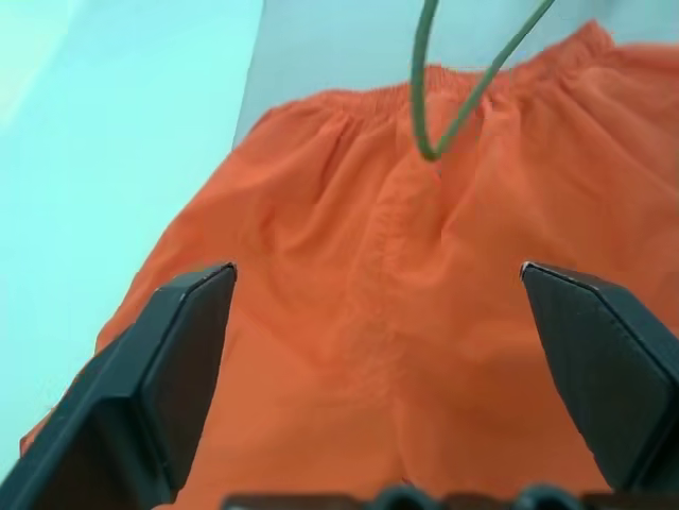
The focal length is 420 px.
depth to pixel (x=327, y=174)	292 mm.
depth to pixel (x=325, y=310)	242 mm.
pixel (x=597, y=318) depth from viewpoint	76 mm.
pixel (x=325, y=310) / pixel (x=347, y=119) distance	142 mm.
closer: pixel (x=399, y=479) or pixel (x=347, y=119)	Pixel (x=399, y=479).
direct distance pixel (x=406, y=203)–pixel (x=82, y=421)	193 mm.
